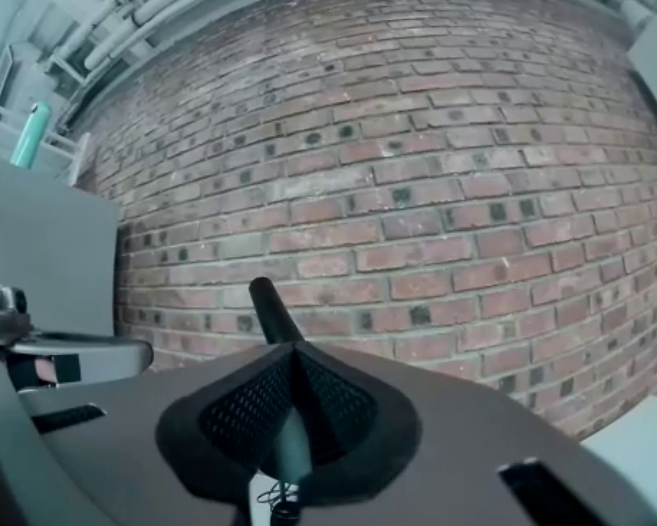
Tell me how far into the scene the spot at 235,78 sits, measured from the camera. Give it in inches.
20.1 inches
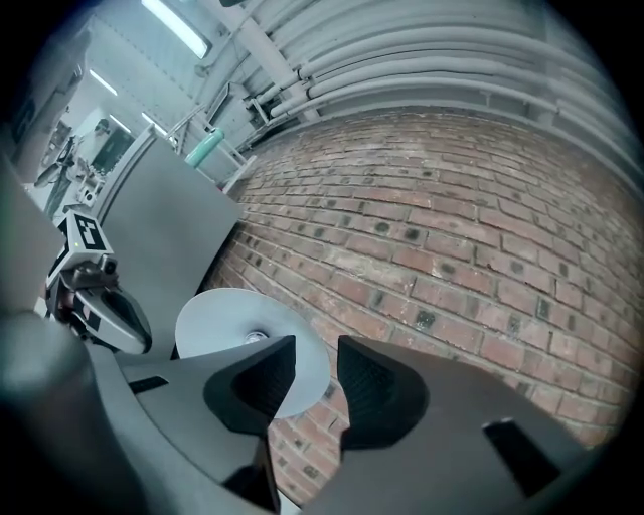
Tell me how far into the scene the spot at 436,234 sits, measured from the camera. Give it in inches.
12.1 inches
